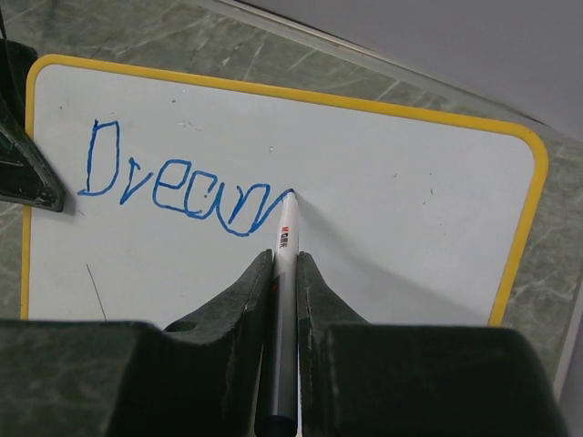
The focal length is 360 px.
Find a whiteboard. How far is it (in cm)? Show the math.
Pixel: (177, 164)
Endpoints: (66, 188), (533, 216)
Span in the image = sqrt((533 - 66)**2 + (216 - 188)**2) = 468 px
Physical span ~ 26.4 cm
Depth = focal length * physical span / span in the image = 360 * 26.4 / 468 = 20.3 cm
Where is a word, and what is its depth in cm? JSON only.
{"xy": [207, 179], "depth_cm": 20.0}
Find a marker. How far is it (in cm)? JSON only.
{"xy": [276, 413], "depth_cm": 7.6}
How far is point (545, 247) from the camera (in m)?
0.470
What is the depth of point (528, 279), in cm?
45.7
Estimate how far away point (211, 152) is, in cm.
19.7
